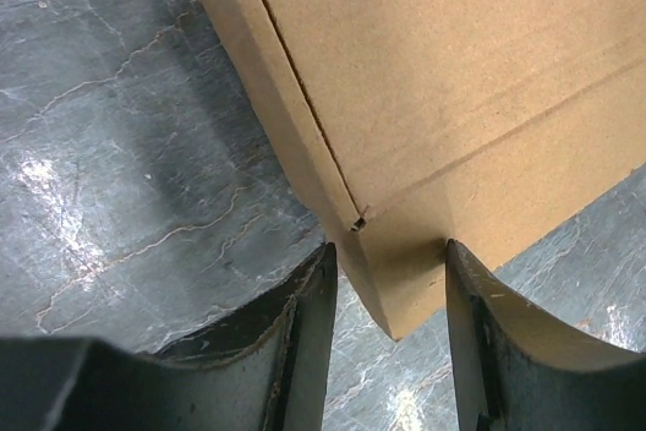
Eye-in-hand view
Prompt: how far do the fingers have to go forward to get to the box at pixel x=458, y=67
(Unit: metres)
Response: 0.032 metres.

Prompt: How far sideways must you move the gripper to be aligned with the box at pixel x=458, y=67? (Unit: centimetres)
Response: 2.0 centimetres right.

